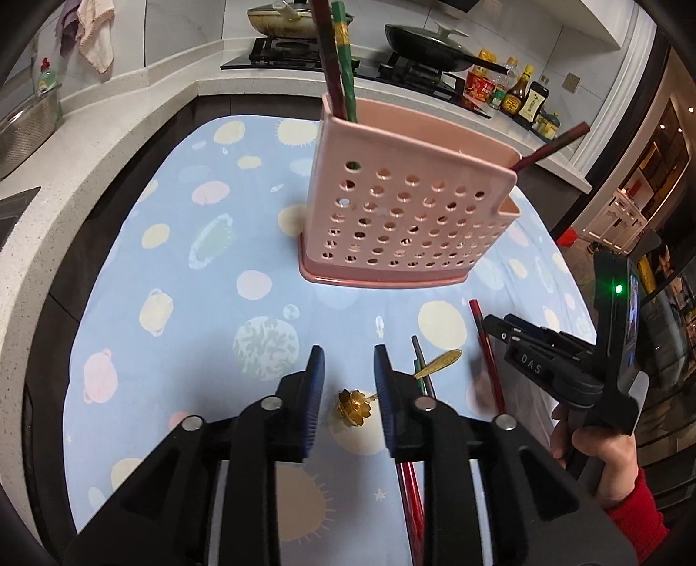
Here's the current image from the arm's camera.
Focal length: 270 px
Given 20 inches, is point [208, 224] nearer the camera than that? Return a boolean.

True

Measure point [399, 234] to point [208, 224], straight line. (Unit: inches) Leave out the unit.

7.4

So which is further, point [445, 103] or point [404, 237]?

point [445, 103]

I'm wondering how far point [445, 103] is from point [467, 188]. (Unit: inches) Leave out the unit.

23.4

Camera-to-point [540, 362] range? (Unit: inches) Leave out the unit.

5.5

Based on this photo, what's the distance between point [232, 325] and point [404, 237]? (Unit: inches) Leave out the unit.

5.9

